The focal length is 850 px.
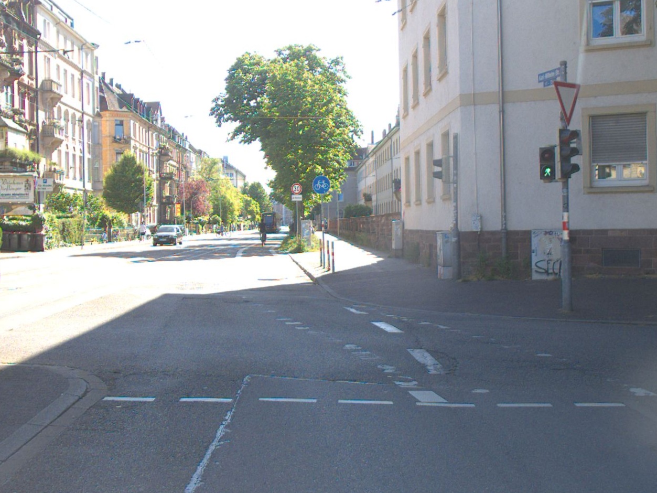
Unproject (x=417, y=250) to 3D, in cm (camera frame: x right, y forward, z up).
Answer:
(284, 2726, -12)

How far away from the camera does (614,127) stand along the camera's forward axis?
18805mm

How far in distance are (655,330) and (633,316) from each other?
5.92 ft

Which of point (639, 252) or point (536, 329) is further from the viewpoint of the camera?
point (639, 252)

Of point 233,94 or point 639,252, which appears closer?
point 639,252

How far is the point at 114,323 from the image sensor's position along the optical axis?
1317 centimetres

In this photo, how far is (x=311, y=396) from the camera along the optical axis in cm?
764

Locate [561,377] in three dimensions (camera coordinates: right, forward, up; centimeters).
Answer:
(238, 872, -127)

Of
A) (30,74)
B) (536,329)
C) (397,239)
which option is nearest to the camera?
(536,329)

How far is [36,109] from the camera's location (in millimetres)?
70831

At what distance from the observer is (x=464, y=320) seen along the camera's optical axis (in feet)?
45.5

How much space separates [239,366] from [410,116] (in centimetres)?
2077

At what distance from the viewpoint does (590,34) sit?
61.9 ft

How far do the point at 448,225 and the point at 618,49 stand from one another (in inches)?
235

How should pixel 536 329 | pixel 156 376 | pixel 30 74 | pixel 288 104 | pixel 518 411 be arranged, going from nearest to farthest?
pixel 518 411
pixel 156 376
pixel 536 329
pixel 288 104
pixel 30 74

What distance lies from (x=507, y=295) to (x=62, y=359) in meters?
9.96

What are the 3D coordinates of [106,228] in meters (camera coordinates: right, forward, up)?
(-18.44, 69.76, 1.38)

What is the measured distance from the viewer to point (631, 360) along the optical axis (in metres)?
9.45

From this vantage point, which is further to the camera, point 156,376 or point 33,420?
point 156,376

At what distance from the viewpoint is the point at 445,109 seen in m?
21.7

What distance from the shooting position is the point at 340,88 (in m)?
59.2

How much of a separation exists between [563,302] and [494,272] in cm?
395

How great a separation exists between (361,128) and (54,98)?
31.1m
